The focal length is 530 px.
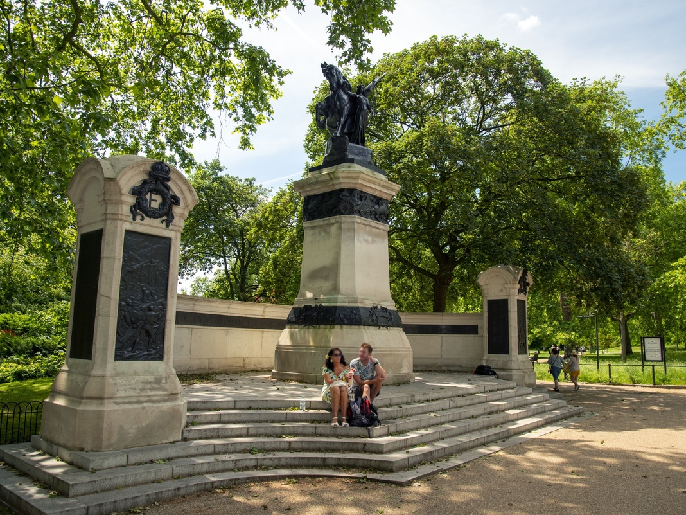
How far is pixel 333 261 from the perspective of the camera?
11.6 meters

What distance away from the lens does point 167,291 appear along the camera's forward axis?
7.12 metres

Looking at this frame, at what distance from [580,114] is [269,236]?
12301 millimetres

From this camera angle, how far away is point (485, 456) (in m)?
7.92

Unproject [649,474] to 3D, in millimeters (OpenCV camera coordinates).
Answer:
(4063, 2873, 6986)

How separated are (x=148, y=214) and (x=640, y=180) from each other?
16.6 meters

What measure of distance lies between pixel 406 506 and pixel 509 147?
14.0m

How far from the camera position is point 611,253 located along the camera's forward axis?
57.1 feet

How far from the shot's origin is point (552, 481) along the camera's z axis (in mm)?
6578

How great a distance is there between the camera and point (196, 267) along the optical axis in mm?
36374

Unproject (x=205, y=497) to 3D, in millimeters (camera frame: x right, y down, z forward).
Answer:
(-1439, 2514, 5581)

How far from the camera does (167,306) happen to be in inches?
279

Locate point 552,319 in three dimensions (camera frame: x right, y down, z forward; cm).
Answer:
(1567, 467, 3953)

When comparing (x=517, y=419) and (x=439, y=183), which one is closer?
(x=517, y=419)

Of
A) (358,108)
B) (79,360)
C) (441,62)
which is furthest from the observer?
(441,62)

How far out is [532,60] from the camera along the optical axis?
745 inches

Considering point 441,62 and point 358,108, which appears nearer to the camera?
point 358,108

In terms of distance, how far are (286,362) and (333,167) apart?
4.47 meters

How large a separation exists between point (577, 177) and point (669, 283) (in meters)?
17.1

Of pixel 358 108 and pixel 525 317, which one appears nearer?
pixel 358 108

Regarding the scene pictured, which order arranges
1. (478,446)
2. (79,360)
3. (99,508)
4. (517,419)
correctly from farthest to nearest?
1. (517,419)
2. (478,446)
3. (79,360)
4. (99,508)

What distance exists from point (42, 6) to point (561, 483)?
1609 cm

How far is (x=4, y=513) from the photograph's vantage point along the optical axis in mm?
5130
